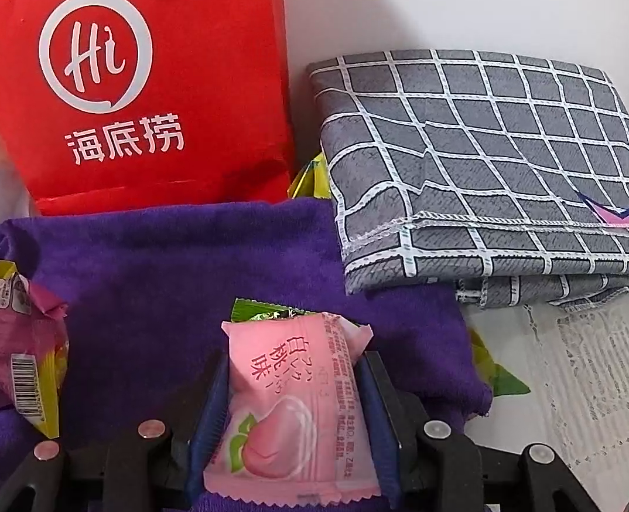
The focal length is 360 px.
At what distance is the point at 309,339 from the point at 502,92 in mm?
288

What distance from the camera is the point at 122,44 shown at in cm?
16.1

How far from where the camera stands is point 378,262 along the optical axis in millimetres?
170

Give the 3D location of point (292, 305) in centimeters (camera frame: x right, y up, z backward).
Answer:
(-1.3, -2.8, -20.7)

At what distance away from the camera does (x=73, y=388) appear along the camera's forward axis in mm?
169

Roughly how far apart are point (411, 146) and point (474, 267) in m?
0.098

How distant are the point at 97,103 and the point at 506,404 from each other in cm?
30.1

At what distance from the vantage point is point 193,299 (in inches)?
8.57

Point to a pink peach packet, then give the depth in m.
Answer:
[296, 410], 0.090 m

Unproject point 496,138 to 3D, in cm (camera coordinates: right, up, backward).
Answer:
(14.4, 9.2, -24.8)

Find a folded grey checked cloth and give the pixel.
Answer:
(486, 163)

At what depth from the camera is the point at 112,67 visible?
0.170 m

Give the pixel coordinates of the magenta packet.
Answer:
[18, 351]

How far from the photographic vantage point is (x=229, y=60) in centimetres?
18.0

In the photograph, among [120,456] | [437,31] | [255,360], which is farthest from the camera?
[437,31]

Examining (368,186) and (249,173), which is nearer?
(368,186)

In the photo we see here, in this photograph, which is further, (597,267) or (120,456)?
(597,267)

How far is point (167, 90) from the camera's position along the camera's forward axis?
18.7 centimetres

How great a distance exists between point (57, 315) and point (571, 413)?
0.965 feet

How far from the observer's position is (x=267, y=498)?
7.6 centimetres
